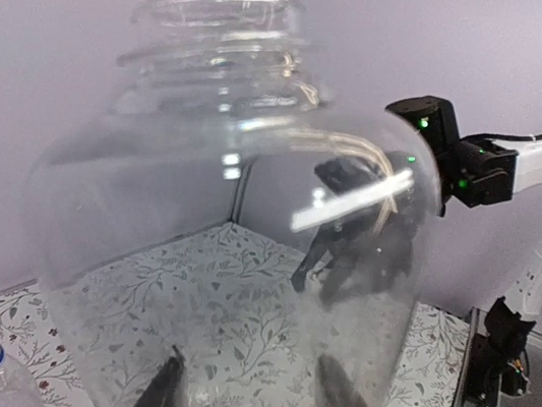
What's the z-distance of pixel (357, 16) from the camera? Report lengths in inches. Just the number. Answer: 28.2
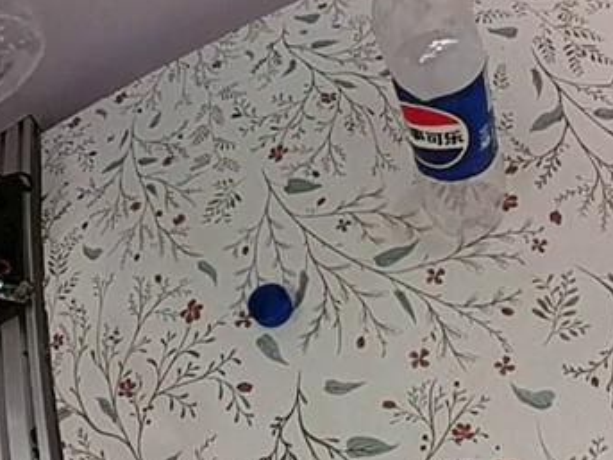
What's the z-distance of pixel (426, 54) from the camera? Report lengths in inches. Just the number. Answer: 11.9
